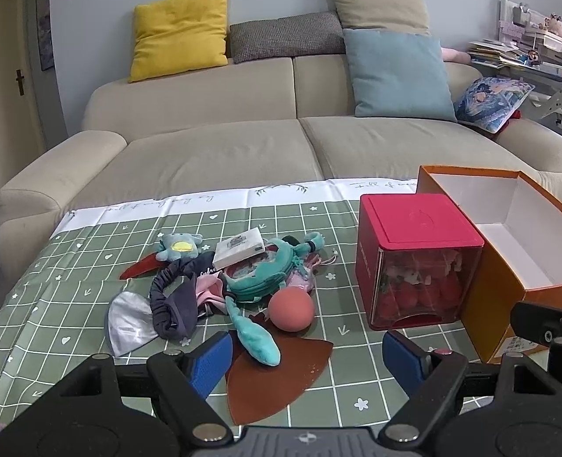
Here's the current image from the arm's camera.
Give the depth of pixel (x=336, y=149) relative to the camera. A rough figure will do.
It's roughly 86 cm from the lens.
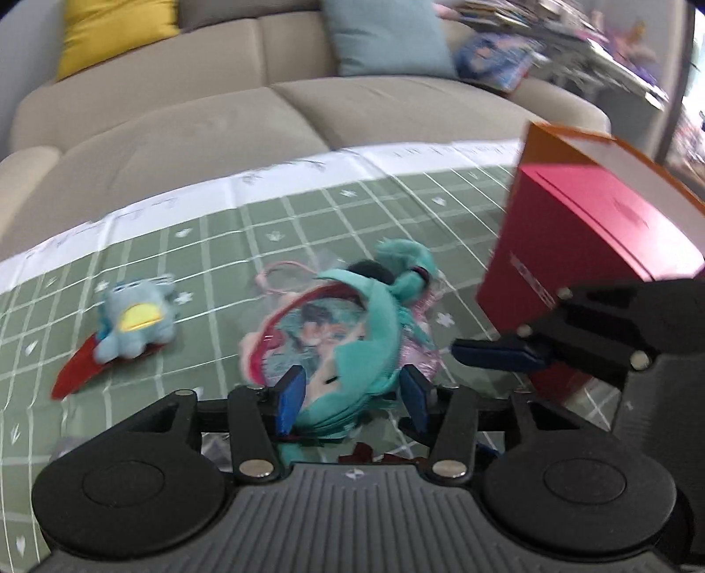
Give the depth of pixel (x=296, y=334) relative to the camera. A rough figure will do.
It's roughly 18 cm from the lens.
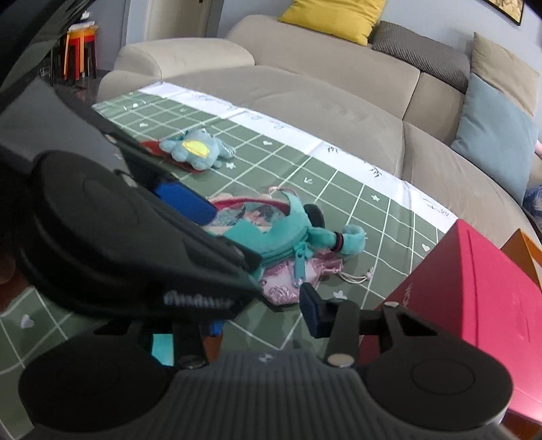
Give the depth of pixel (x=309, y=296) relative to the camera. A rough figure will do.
It's roughly 11 cm from the lens.
